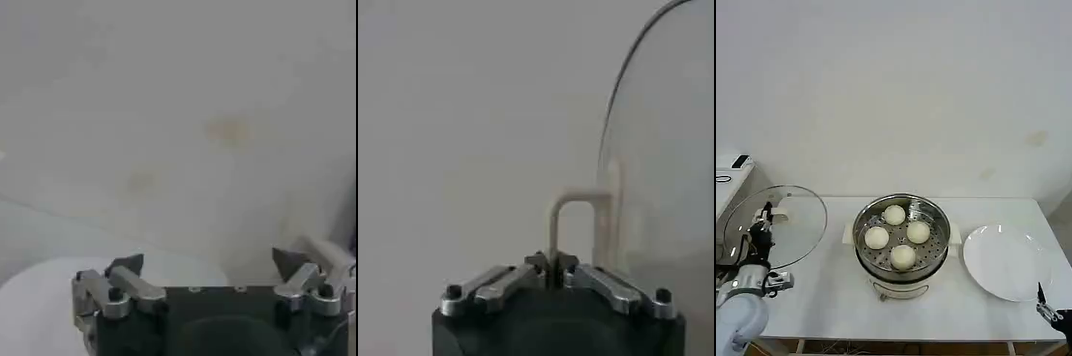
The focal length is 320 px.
[request] what depth is the plate at x=29, y=304 at
[reply] 42.0 cm
[request] what depth is pixel x=314, y=236 at
[reply] 78.9 cm
[request] what depth is pixel x=239, y=21 at
[reply] 67.6 cm
[request] what depth is pixel x=71, y=108 at
[reply] 69.9 cm
[request] what depth is pixel x=322, y=258 at
[reply] 69.0 cm
[request] what depth is pixel x=324, y=38 at
[reply] 69.2 cm
[request] distance from the plate at x=29, y=304 to pixel x=322, y=258?
[reply] 58.7 cm
